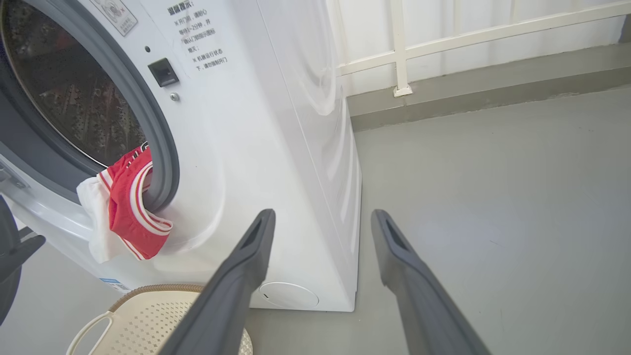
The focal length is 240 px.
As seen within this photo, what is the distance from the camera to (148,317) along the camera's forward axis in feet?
1.61

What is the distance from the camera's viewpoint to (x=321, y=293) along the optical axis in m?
0.39

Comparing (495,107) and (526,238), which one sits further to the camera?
(495,107)

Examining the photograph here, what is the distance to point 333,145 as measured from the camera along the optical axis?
16.30 inches

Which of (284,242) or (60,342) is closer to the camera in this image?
(284,242)

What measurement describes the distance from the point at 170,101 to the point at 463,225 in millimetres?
573

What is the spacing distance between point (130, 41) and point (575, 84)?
1149 millimetres

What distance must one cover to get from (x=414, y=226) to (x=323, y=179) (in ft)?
1.10

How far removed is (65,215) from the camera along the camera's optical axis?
0.41 metres

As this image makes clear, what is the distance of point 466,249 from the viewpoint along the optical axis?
47.7 cm

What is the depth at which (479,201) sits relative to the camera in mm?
552

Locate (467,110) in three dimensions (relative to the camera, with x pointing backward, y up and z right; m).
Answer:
(-0.848, 0.234, 0.542)

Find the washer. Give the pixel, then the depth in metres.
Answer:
(256, 148), 0.233 metres

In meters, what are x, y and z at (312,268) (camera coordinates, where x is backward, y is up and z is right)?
(-0.349, -0.134, -0.003)

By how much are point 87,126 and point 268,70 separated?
545 millimetres

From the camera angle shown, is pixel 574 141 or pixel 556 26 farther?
pixel 556 26

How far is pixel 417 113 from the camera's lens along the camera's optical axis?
0.89 metres

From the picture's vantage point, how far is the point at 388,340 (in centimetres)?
39.5
